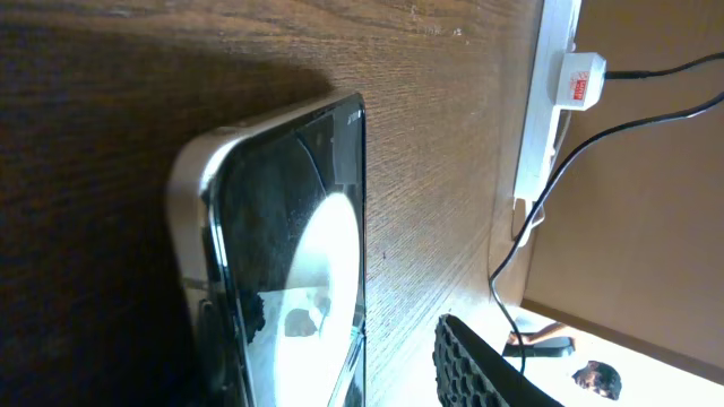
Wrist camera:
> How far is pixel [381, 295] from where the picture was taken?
15.6 cm
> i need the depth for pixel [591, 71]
31.5 cm
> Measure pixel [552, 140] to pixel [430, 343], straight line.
25.9 cm
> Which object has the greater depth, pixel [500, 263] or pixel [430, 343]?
pixel [500, 263]
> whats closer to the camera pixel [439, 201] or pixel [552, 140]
pixel [439, 201]
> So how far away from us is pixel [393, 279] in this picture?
16.4 cm
